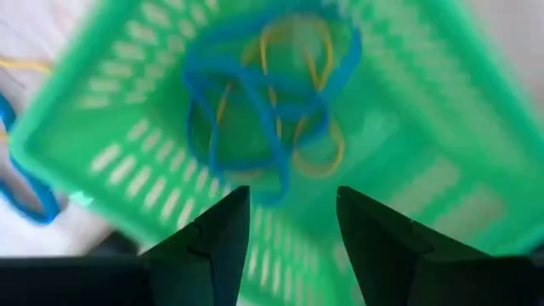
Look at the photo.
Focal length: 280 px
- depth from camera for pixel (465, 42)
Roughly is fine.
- It's about 75mm away.
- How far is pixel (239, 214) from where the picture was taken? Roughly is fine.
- Its depth is about 83mm.
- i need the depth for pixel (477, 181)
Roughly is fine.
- Somewhere near 121mm.
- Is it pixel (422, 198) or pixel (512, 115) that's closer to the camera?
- Pixel (512, 115) is closer to the camera.
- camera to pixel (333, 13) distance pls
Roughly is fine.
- That's 113mm.
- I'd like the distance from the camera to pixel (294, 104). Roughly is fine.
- Somewhere near 128mm.
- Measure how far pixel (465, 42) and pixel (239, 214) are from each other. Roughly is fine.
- The distance is about 80mm.
